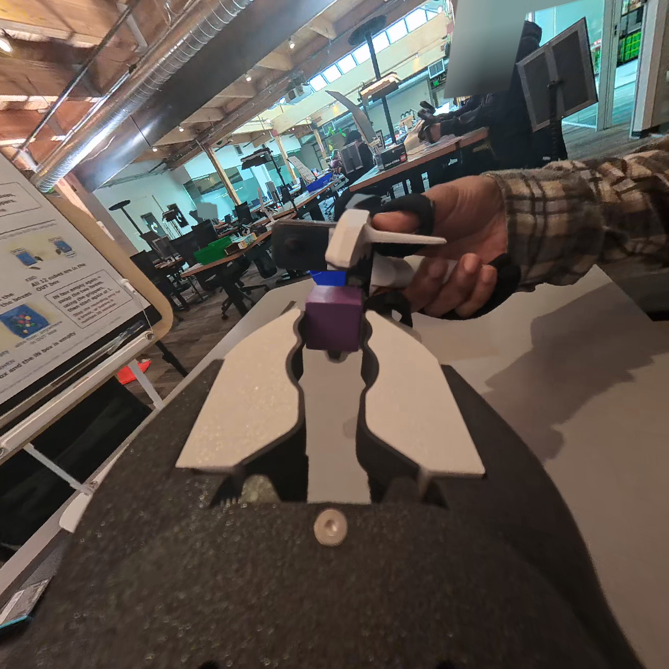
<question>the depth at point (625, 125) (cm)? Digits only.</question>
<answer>332.5</answer>
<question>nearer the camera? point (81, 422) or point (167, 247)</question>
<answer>point (81, 422)</answer>
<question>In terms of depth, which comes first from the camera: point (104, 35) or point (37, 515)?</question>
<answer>point (37, 515)</answer>
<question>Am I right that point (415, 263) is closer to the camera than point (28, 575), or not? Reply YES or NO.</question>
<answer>YES</answer>
